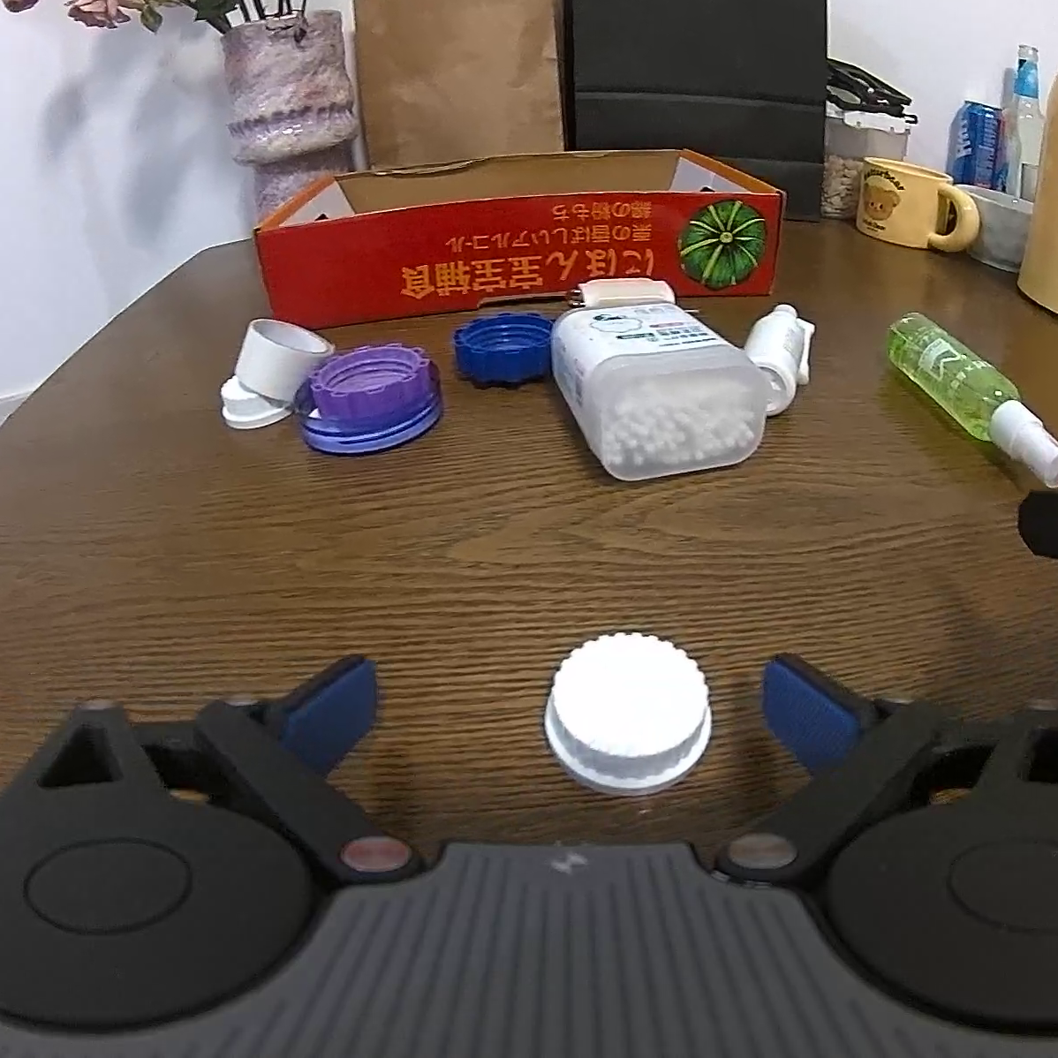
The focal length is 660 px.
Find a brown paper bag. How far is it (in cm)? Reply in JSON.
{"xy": [451, 59], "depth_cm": 53.5}
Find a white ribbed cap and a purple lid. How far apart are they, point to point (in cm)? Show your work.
White ribbed cap: at (628, 721), depth ≈ 14.3 cm
Purple lid: at (367, 396), depth ≈ 25.7 cm
Gap across the image ≈ 13.3 cm
Depth gap = 25.7 - 14.3 = 11.4 cm
Distance = sqrt(gap across the image^2 + depth gap^2) = sqrt(13.3^2 + 11.4^2) = 17.5 cm
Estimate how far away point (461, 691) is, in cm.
16.9
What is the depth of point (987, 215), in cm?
48.7
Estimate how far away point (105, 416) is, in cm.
31.1
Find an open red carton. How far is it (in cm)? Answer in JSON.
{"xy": [523, 262], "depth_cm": 37.4}
